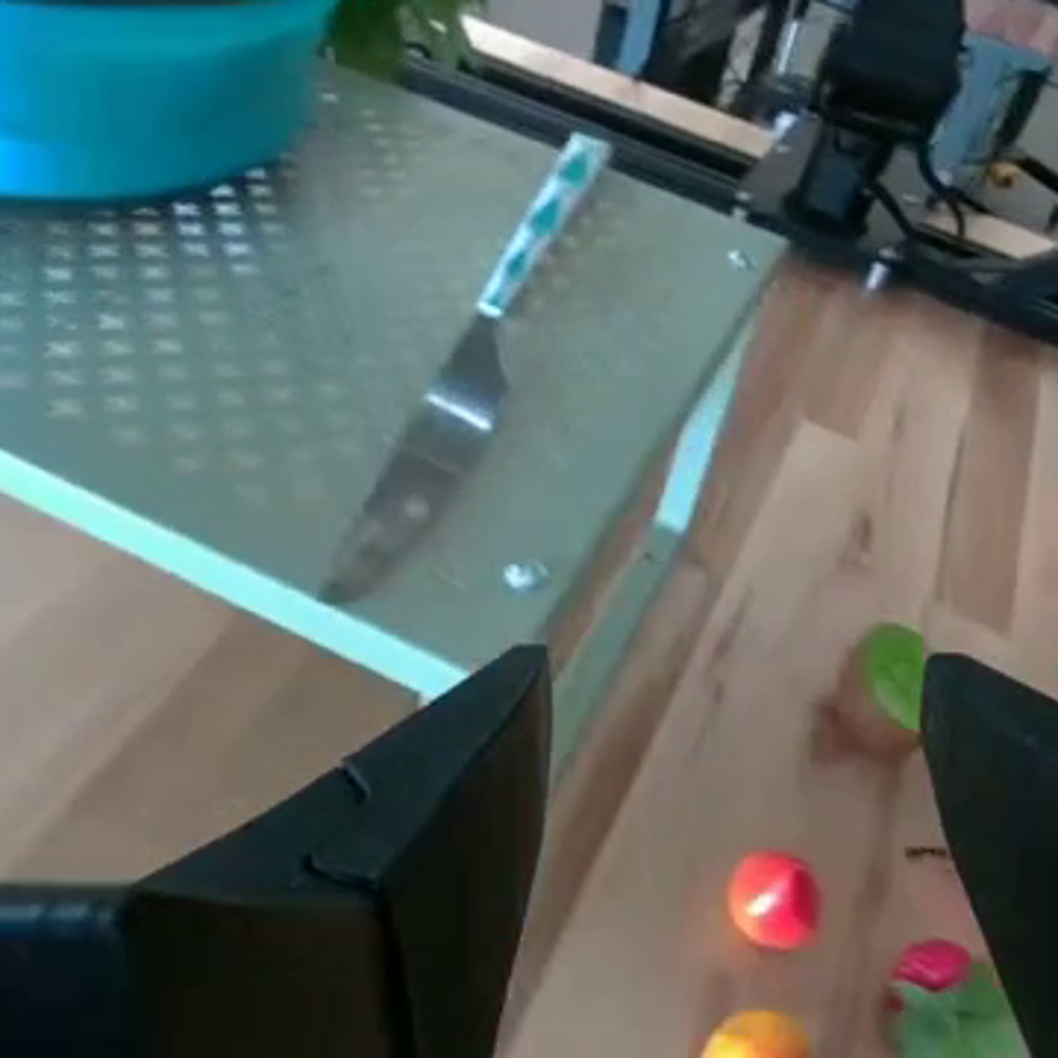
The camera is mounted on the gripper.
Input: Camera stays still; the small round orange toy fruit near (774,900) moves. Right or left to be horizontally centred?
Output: left
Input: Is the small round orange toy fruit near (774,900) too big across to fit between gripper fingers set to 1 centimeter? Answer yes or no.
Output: yes
